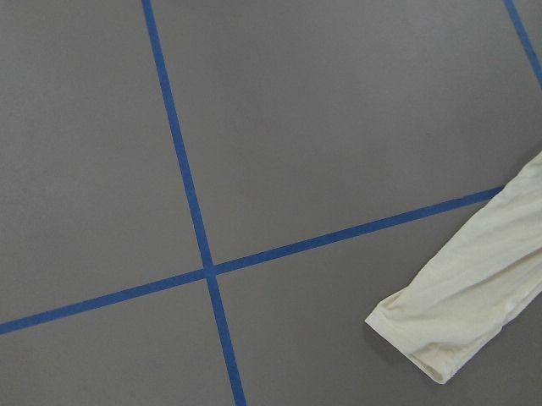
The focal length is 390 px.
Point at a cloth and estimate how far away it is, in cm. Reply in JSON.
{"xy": [483, 278], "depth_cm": 38.1}
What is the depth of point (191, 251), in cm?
40.0
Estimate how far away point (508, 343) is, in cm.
37.8
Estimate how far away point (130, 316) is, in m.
0.39
